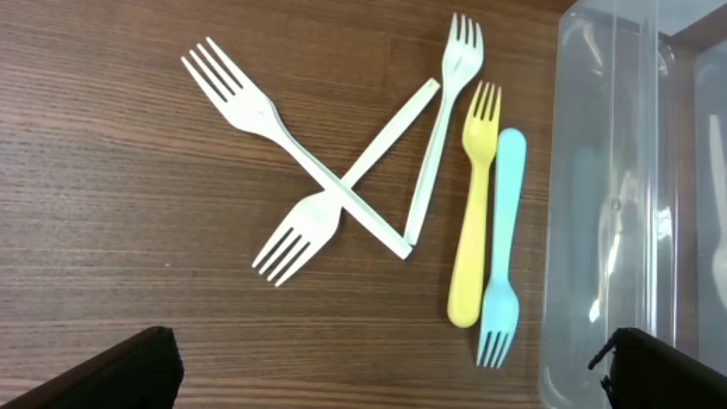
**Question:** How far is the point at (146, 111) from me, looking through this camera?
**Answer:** It's roughly 26.2 centimetres from the lens.

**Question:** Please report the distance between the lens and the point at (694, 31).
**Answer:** About 33.3 centimetres from the camera.

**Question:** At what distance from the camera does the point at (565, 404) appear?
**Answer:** It's 28.8 centimetres away.

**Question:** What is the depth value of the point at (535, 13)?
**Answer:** Its depth is about 33.1 centimetres.

